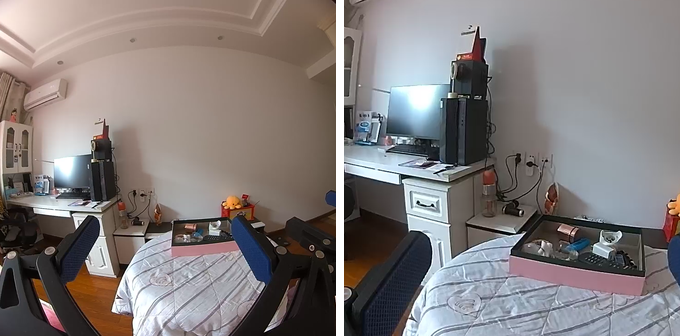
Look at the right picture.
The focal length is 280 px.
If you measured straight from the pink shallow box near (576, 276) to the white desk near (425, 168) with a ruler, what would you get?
About 1.11 m

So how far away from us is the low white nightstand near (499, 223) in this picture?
About 1.53 m

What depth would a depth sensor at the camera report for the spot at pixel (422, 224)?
About 1.45 m

